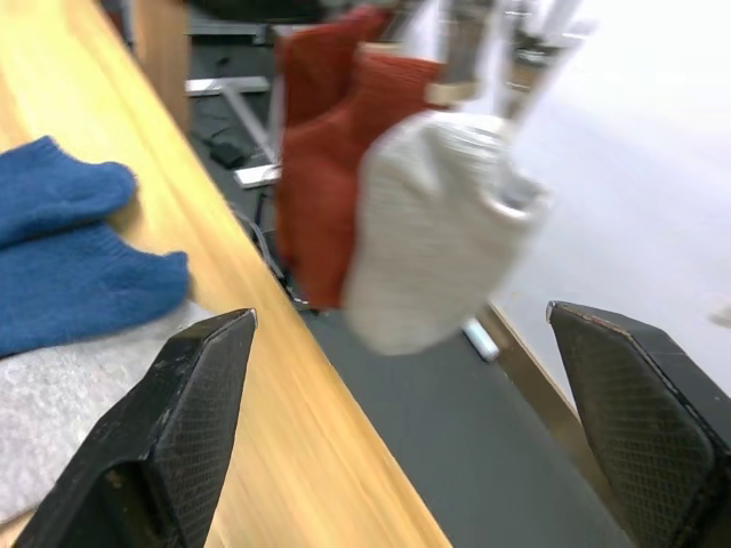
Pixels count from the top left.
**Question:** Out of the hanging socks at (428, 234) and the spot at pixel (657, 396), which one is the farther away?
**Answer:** The hanging socks at (428, 234)

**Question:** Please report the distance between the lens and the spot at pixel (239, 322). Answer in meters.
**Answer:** Approximately 0.09m

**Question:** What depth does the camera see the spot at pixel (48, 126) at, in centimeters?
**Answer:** Approximately 36cm

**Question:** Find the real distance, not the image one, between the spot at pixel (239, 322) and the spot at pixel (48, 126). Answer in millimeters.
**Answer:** Approximately 374mm

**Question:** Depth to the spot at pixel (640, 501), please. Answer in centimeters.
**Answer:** Approximately 7cm

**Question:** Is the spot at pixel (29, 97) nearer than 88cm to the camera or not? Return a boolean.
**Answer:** True

